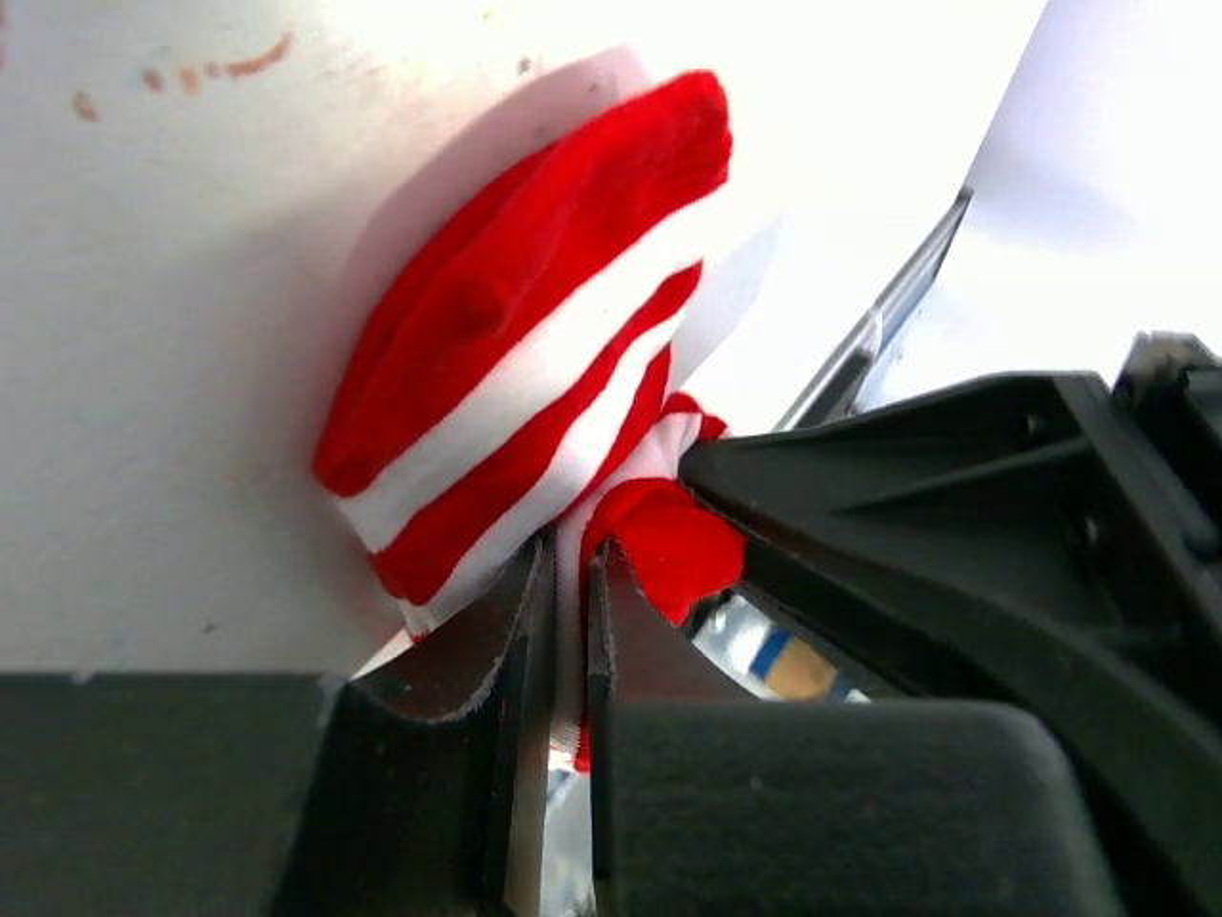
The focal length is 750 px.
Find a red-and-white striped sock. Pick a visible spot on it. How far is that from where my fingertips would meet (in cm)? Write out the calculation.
Where the fingertips would meet: at (578, 552), depth ≈ 14.9 cm
Red-and-white striped sock: at (503, 402), depth ≈ 10.5 cm
Ahead = object depth - fingertip depth = 10.5 - 14.9 = -4.4 cm
Right of the fingertips ≈ -0.9 cm
Down from the fingertips ≈ -2.6 cm
Total distance = √(ahead² + right² + down²) = √((-4.4)² + (-0.9)² + (-2.6)²) = 5.2 cm
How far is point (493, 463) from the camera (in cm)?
11.1
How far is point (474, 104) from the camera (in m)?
0.086
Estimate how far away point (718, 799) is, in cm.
3.1
